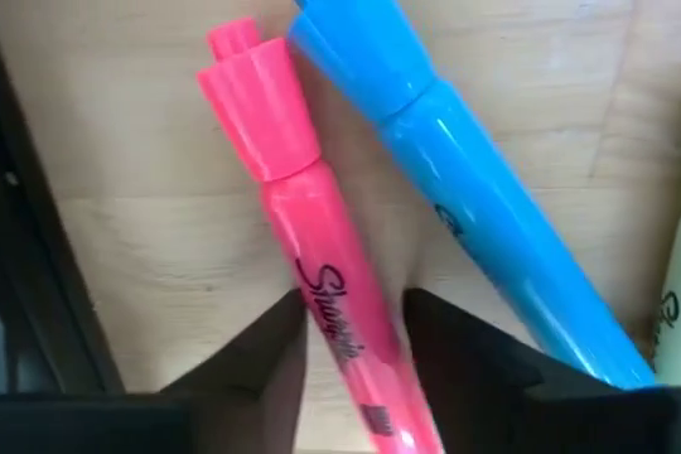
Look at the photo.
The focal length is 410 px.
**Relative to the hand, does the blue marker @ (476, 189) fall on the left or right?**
right

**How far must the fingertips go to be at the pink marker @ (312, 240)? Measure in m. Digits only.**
0.034

